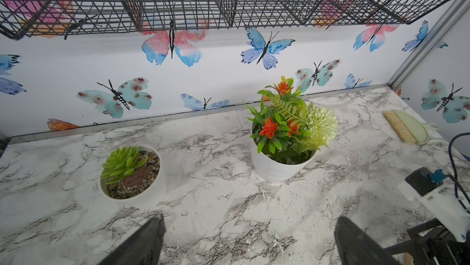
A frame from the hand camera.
In the pointing direction, the distance still to close between the jaws and the white bracket at pixel (x=439, y=202) is 110 mm.
Measured sideways from the fingers, the position of the white bracket at pixel (x=439, y=202) is 273 mm to the right.
